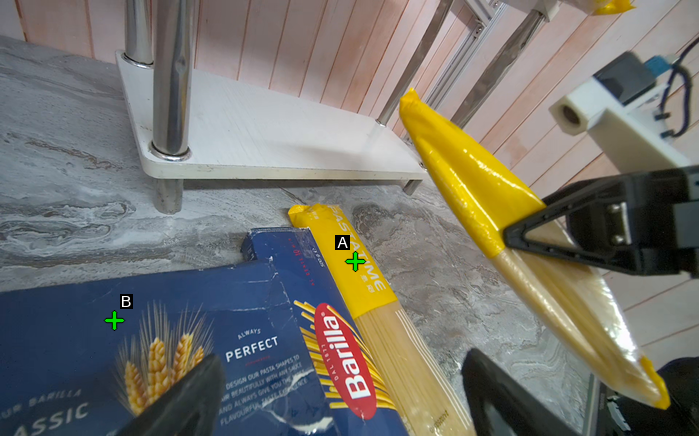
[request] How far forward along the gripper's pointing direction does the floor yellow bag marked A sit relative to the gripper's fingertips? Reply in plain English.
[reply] Around 17.8 centimetres to go.
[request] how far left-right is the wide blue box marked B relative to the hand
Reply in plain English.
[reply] 11.0 centimetres to the left to line up with the wide blue box marked B.
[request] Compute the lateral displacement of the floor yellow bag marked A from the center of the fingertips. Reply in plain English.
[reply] That's 1.8 centimetres to the right.
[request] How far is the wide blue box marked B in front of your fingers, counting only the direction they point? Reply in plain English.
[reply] Approx. 2.7 centimetres.
